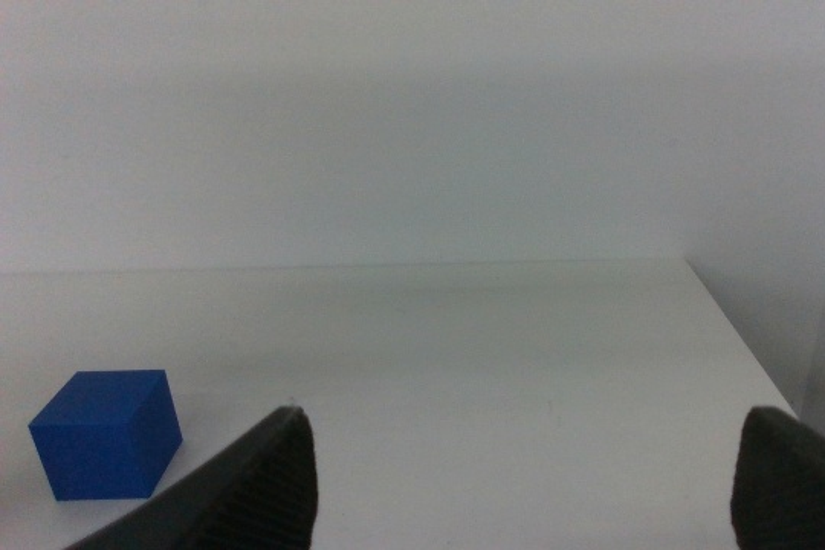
Forward gap along the tool axis between gripper tips and the blue cube at [106, 433] (millimetres)? Use a full sentence.

Counting only the direction the gripper points, the blue cube at [106, 433] is ahead of the jaw tips by 201 mm.

sideways move needed to align with the blue cube at [106, 433] (millimetres)? Use a full sentence.

Laterally, the blue cube at [106, 433] lies away from the gripper tips by 200 mm to the left.

